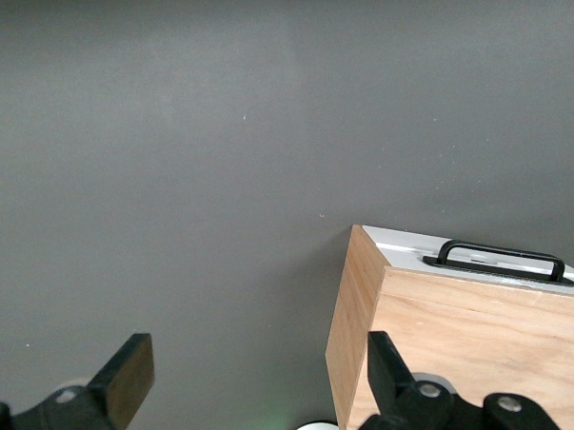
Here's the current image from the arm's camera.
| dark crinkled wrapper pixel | not in frame |
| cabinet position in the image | x=454, y=346 |
